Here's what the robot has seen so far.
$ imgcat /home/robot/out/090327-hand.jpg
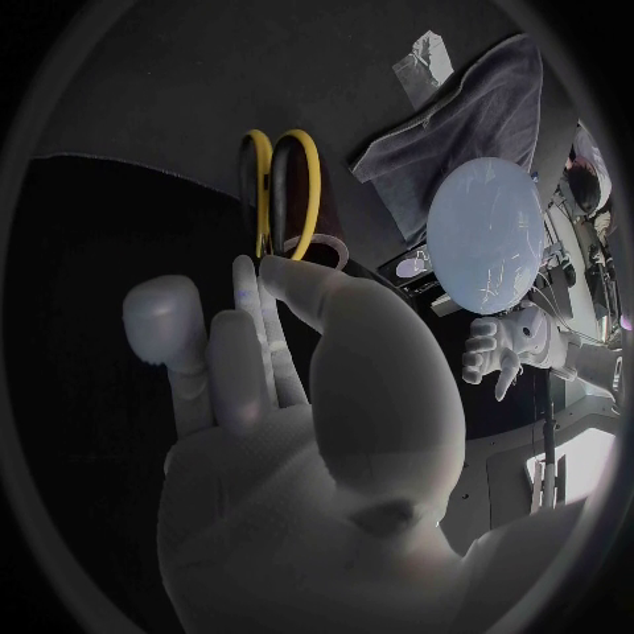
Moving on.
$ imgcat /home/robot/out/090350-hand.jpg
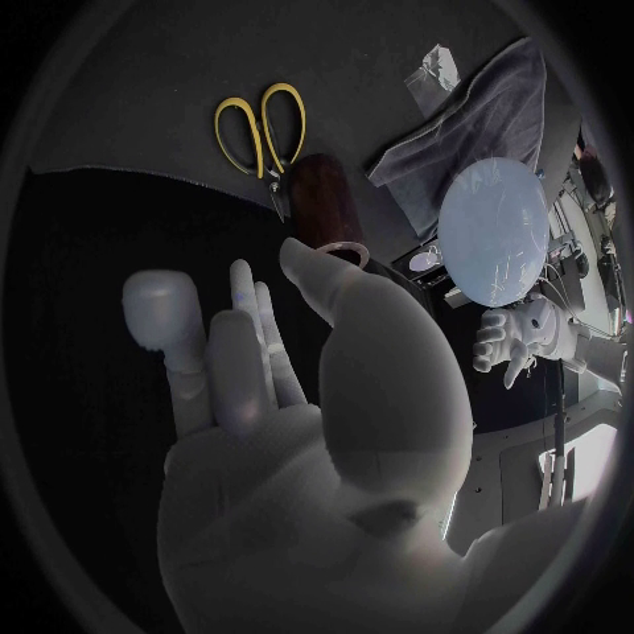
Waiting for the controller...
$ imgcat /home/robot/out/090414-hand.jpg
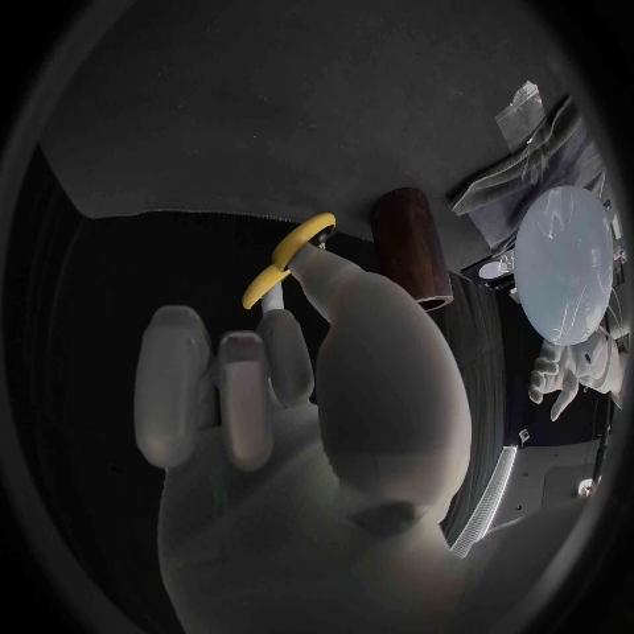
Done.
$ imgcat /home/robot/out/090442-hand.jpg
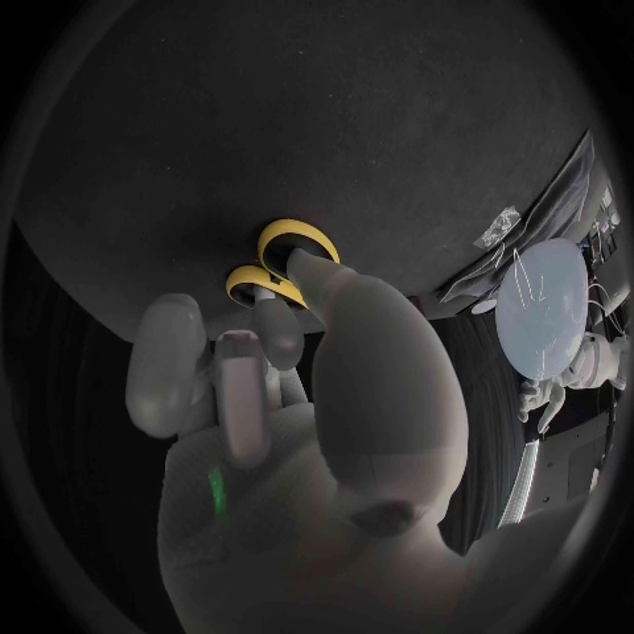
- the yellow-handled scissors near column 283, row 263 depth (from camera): 5 inches.
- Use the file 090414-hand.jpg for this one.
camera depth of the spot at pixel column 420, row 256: 6 inches.
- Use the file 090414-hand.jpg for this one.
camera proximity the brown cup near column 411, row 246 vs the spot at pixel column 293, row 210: The brown cup near column 411, row 246.
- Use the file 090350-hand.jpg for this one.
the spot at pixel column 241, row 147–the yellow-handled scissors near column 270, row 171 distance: 2 inches.
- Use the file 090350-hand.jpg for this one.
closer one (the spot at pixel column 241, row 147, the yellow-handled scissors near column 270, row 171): The spot at pixel column 241, row 147.
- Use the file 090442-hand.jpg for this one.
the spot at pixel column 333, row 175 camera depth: 3 inches.
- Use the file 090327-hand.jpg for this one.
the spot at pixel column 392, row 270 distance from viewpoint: 18 inches.
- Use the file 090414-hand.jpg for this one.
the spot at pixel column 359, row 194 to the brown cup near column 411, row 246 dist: 3 inches.
